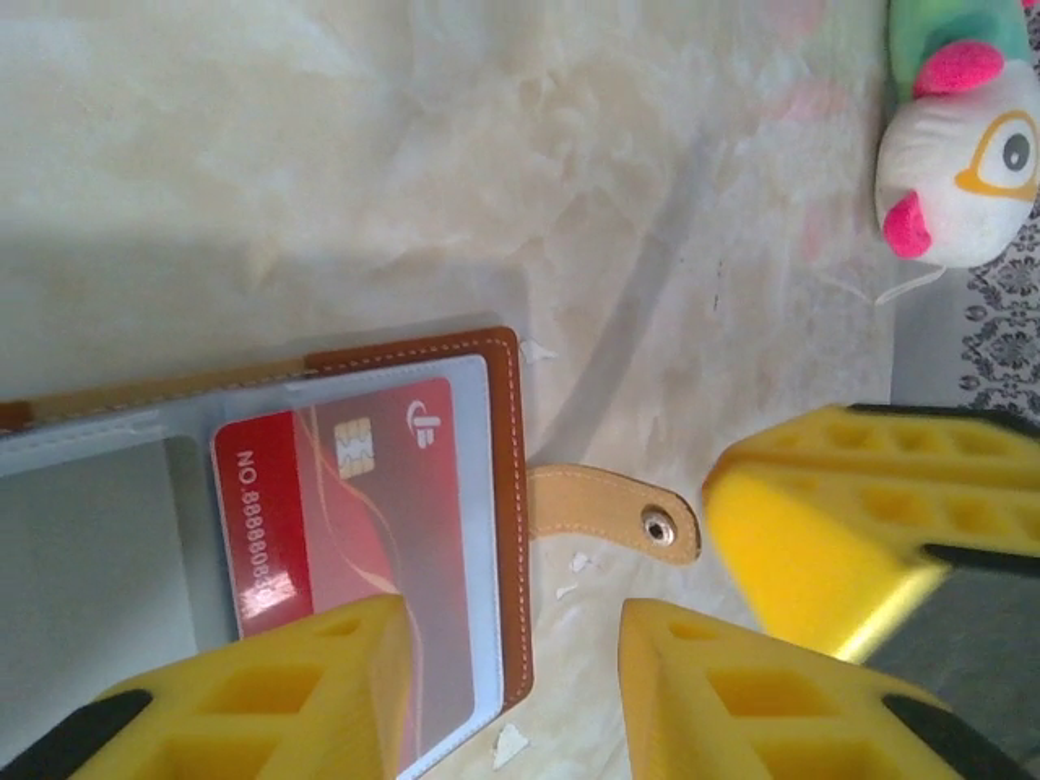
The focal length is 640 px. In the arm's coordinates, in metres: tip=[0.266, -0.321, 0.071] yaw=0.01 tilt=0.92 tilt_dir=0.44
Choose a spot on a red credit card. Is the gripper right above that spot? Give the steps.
Red credit card: pixel (350, 520)
Going straight down, the gripper lands at: (337, 556)
Error right in the picture: about 0.003 m
Error up in the picture: about 0.006 m
Picture right, in the arm's axes = (cos(yaw), sin(yaw)) = (cos(0.01), sin(0.01)) = (1.000, 0.010)
Picture up, in the arm's axes = (-sin(yaw), cos(yaw)) = (-0.010, 1.000)
Move = error right * picture right + error up * picture up = 0.003 * (1.000, 0.010) + 0.006 * (-0.010, 1.000) = (0.003, 0.006) m
Target = tip + move = (0.266, -0.321) + (0.003, 0.006) = (0.269, -0.315) m
Distance to move = sqrt(0.003^2 + 0.006^2) = 0.007 m
Lined up (within 0.02 m)? 0.007 < 0.02, so yes
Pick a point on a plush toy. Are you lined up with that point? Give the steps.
Plush toy: pixel (961, 147)
Going straight down, the gripper lands at: (337, 556)
Error right in the picture: about 0.376 m
Error up in the picture: about 0.144 m
Picture right, in the arm's axes = (cos(yaw), sin(yaw)) = (cos(0.01), sin(0.01)) = (1.000, 0.010)
Picture up, in the arm's axes = (-sin(yaw), cos(yaw)) = (-0.010, 1.000)
Move = error right * picture right + error up * picture up = 0.376 * (1.000, 0.010) + 0.144 * (-0.010, 1.000) = (0.375, 0.148) m
Target = tip + move = (0.266, -0.321) + (0.375, 0.148) = (0.641, -0.173) m
Distance to move = sqrt(0.375^2 + 0.148^2) = 0.403 m
Lined up (within 0.02 m)? 0.403 >= 0.02, so no
